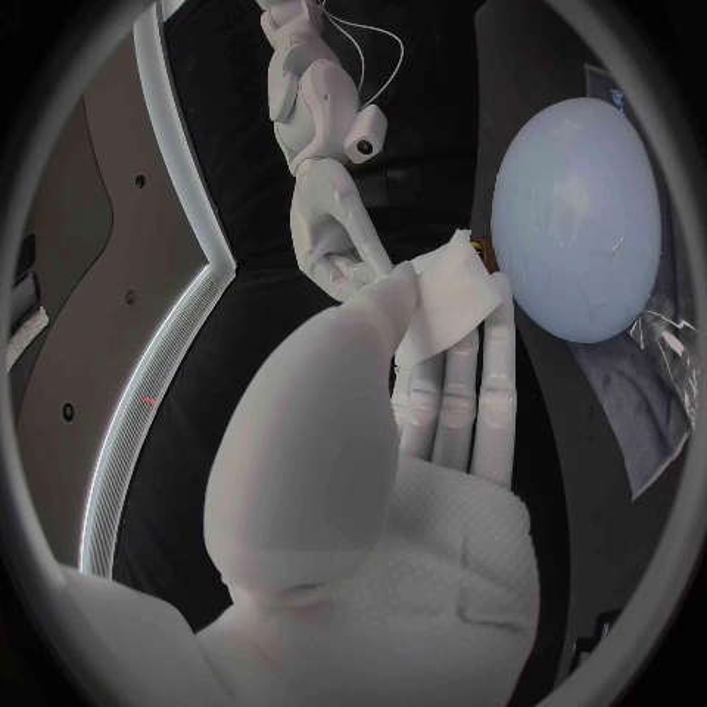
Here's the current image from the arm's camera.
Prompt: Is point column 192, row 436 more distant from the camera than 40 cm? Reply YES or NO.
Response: YES

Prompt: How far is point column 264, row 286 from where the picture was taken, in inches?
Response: Depth: 45.2 in.

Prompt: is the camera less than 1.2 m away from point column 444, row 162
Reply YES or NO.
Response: YES

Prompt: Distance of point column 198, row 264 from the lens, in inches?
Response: 41.5 in.

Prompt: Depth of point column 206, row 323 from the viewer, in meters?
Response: Its depth is about 1.111 m.

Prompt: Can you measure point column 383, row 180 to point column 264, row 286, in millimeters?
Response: Estimated: 860 mm.

